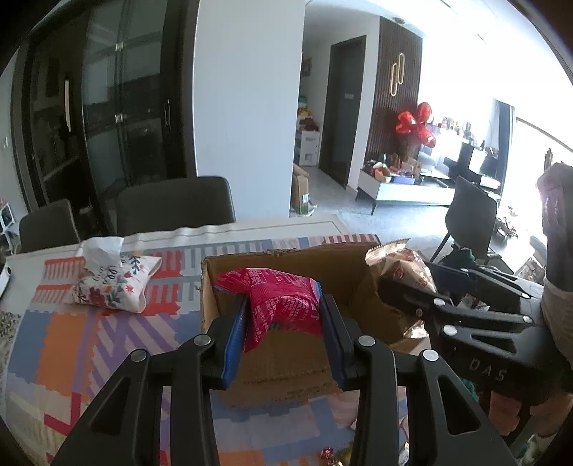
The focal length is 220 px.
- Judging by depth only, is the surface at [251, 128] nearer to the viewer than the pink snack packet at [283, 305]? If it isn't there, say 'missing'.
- Nope
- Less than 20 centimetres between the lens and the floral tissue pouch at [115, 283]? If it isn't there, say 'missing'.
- Nope
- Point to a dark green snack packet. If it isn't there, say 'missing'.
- missing
